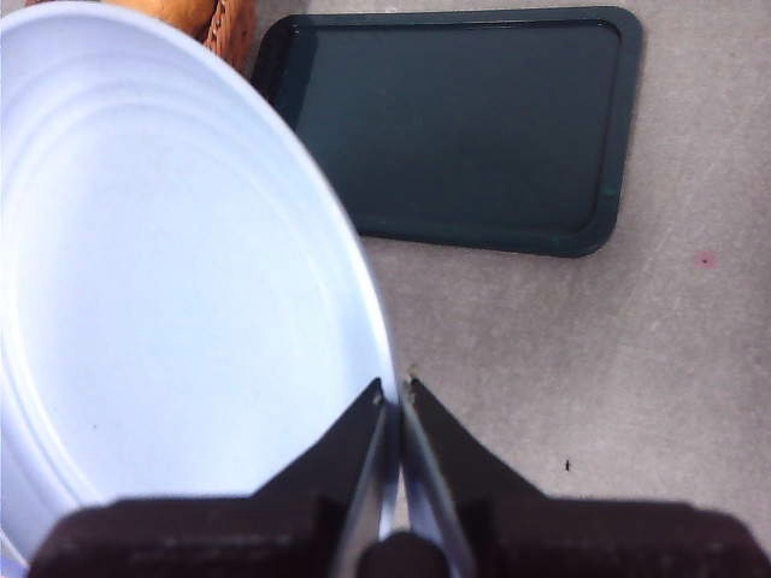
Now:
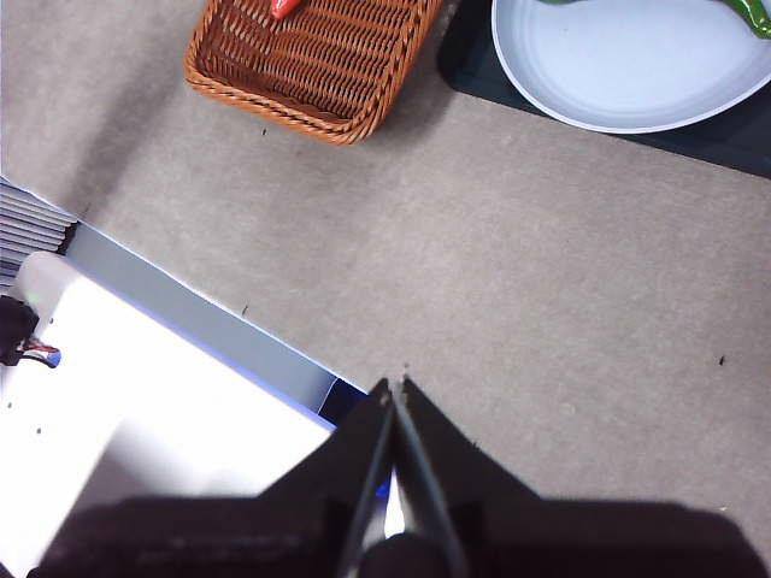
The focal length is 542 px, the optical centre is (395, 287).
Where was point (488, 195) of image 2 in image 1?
hidden
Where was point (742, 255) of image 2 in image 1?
[559, 342]
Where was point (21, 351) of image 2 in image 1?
out of view
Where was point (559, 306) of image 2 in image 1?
hidden
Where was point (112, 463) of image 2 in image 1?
out of view
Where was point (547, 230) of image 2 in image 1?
hidden
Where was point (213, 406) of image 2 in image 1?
out of view
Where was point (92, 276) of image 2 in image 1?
out of view
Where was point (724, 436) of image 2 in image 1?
hidden
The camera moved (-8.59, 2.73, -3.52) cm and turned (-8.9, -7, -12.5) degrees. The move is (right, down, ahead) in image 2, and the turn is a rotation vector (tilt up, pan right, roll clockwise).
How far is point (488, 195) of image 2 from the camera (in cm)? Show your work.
Match in image 1: hidden, so can't triangulate
Depth by eye ≈ 39.8 cm
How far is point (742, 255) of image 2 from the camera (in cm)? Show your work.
Match in image 1: (559, 342)
Lens distortion: small
Without the rotation = (559, 342) rotated by (8.9, 7, 12.5) degrees = (625, 302)
Parallax in x = 625 − 742 = -117 px
Pixels from centre = 625 − 395 = 230 px
Depth = (focal length × move right − pixels from centre × move ahead) / parallax = (542 × (-8.59) − 230 × (-3.52)) / (-117) = (-4655.78 − (-809.6)) / (-117) = -3846.18 / (-117) = 32.9 cm
